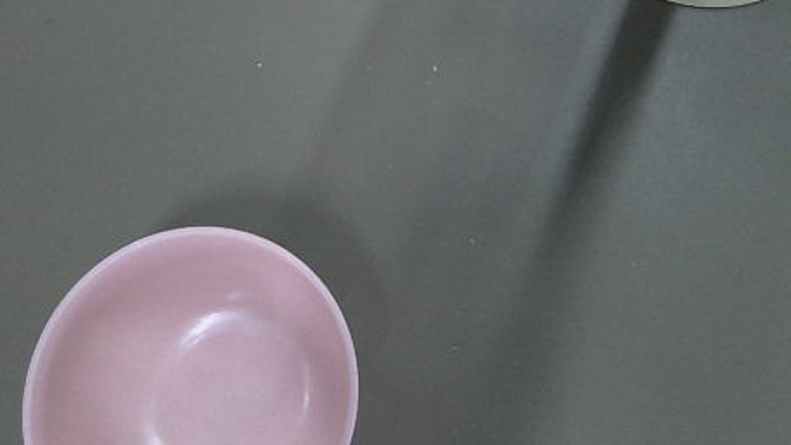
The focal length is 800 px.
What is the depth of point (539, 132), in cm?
40.2
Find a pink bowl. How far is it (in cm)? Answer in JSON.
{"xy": [189, 406], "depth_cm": 36.8}
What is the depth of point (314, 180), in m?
0.40
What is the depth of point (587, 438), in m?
0.36
